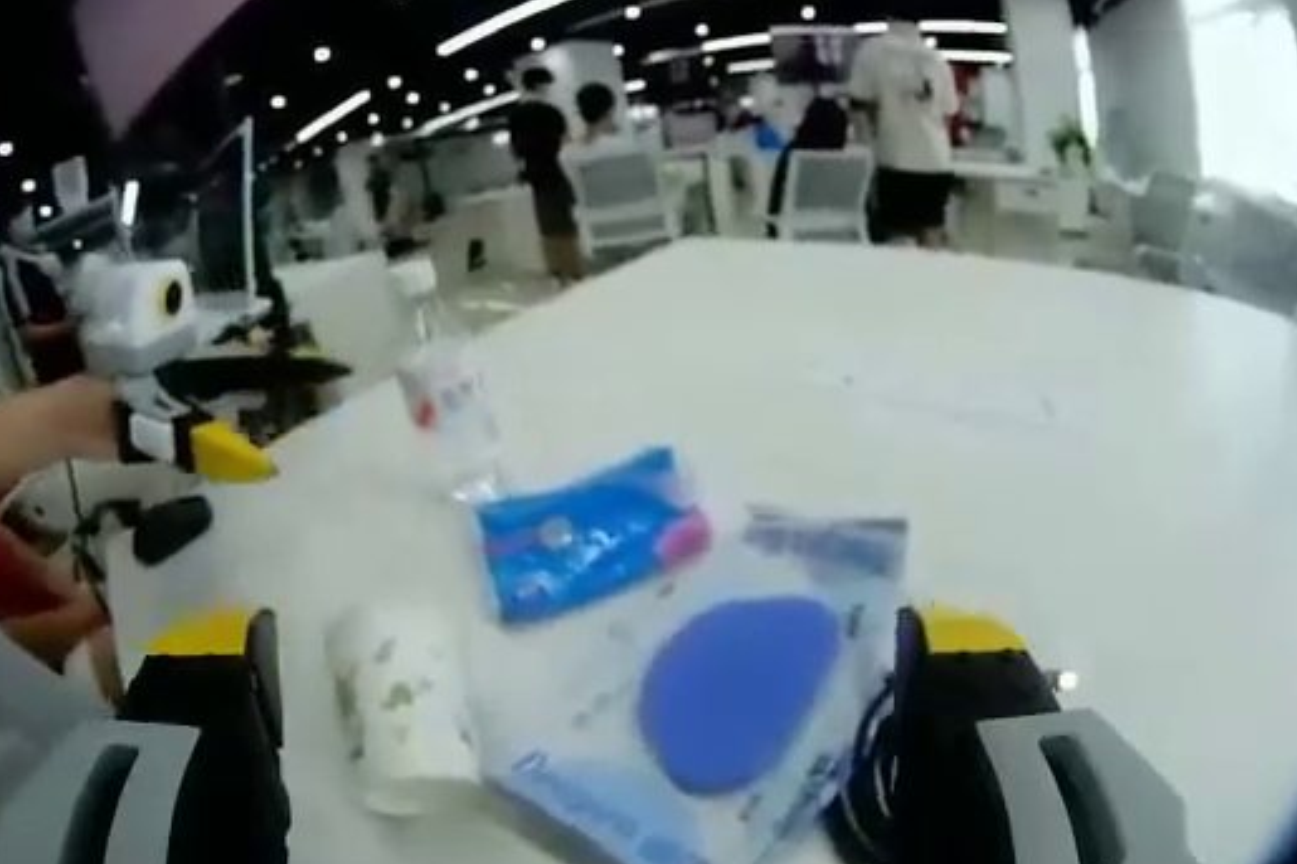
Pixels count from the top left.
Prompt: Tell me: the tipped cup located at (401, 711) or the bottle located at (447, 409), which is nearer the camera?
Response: The tipped cup.

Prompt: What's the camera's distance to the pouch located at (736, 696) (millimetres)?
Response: 191 millimetres.

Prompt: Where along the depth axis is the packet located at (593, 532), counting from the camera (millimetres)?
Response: 303 millimetres.

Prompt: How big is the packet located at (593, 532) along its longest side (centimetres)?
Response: 12.8 centimetres.

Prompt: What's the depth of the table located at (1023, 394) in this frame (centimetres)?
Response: 35.4 centimetres.

